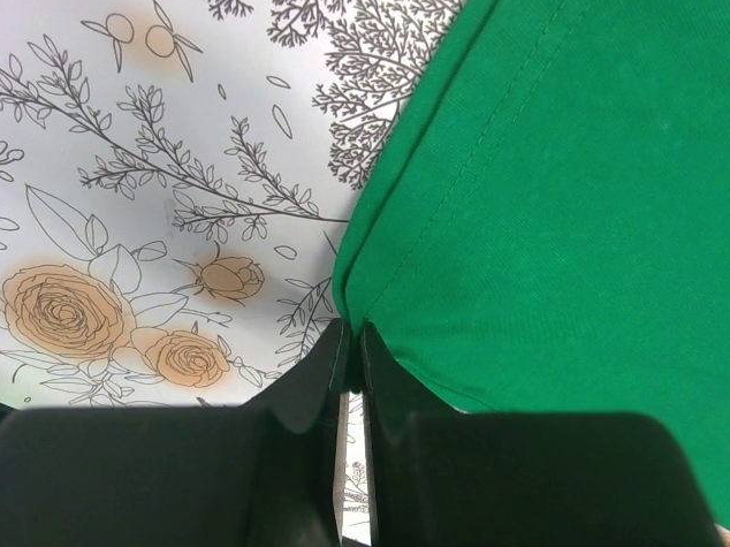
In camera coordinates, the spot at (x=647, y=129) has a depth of 12.2cm.
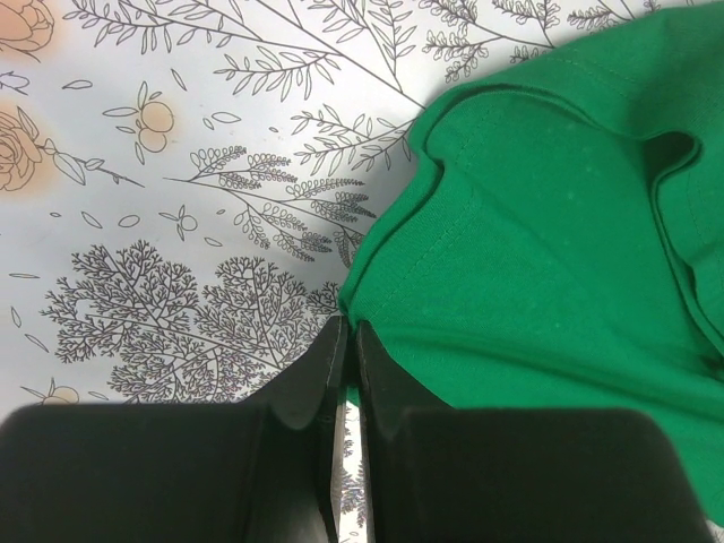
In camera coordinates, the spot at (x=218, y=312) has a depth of 17.4cm.
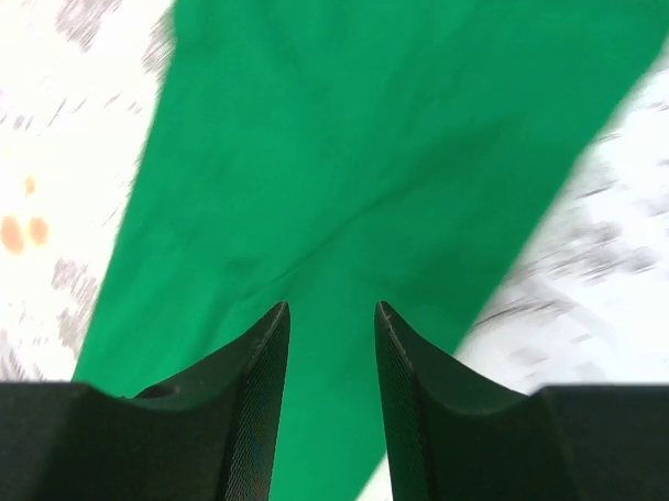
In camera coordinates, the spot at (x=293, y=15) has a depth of 22.6cm.
